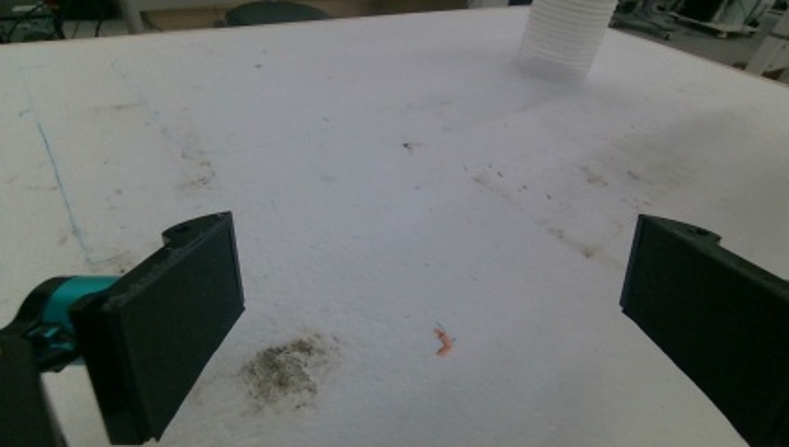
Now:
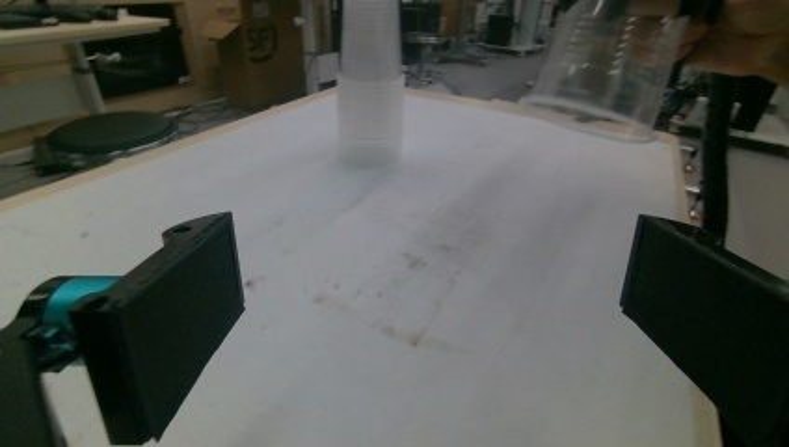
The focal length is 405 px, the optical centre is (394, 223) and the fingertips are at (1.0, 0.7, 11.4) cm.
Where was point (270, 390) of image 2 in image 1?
[419, 243]
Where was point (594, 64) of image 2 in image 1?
out of view
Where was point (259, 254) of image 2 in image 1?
[420, 123]
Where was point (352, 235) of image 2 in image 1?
[522, 134]
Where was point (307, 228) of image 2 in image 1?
[473, 115]
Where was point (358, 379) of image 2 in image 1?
[517, 266]
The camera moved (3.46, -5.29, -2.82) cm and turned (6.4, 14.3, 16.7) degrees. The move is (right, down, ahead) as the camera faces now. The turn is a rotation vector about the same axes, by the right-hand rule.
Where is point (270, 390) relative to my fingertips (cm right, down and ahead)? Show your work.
Match in image 1: (419, 243)
Lens distortion: small
Without the rotation = (419, 243) rotated by (-6.4, -14.3, -16.7) degrees = (330, 296)
Parallax in y = 296 − 390 = -94 px
Pixels from centre = 296 − 223 = 73 px
Depth = (focal length × move down − pixels from centre × move ahead) / parallax = (405 × (-5.29) − 73 × (-2.82)) / (-94) = (-2142.45 − (-205.86)) / (-94) = -1936.59 / (-94) = 20.6 cm
Right of the camera = (x − centre x) × depth / focal length = (270 − 394) × 20.6 / 405 = -6.3 cm
Down from the camera = (y − centre y) × depth / focal length = (390 − 223) × 20.6 / 405 = 8.5 cm
Offset = (right, down, depth) − fingertips = (-6.3, 8.5, 20.6) − (1.0, 0.7, 11.4) = (-7.3, 7.8, 9.2) cm
If I closed now, would that point be between the fingertips? no
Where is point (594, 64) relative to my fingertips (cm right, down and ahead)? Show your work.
Match in image 1: out of view, so can't triangulate
Depth by eye ≈ 19.6 cm
Right of the camera = (x − centre x) × depth / focal length = (594 − 394) × 19.6 / 405 = 9.7 cm
Down from the camera = (y − centre y) × depth / focal length = (64 − 223) × 19.6 / 405 = -7.7 cm
Offset = (right, down, depth) − fingertips = (9.7, -7.7, 19.6) − (1.0, 0.7, 11.4) = (8.7, -8.4, 8.2) cm
If I closed now, would that point be between the fingertips? no
